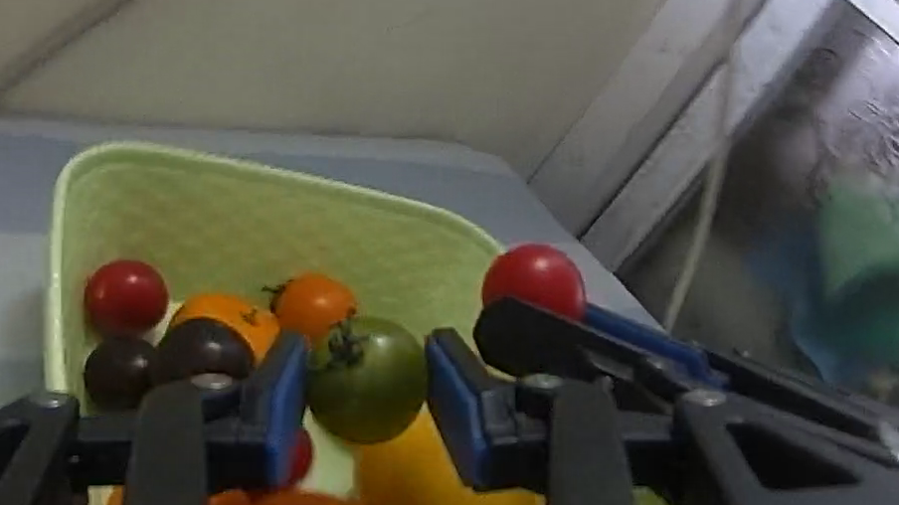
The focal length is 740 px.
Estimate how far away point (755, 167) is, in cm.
50.3
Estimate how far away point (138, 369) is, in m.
0.182
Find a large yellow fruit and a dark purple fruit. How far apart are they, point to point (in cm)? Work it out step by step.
Large yellow fruit: at (412, 494), depth ≈ 17.0 cm
Dark purple fruit: at (197, 346), depth ≈ 18.1 cm
Offset across the image ≈ 6.4 cm
Depth offset = 18.1 − 17.0 = 1.1 cm
Straight-line distance = √(offset across the image² + depth offset²) = √(6.4² + 1.1²) = 6.5 cm
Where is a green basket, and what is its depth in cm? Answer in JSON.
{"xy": [213, 221], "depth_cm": 23.8}
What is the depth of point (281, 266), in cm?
26.0
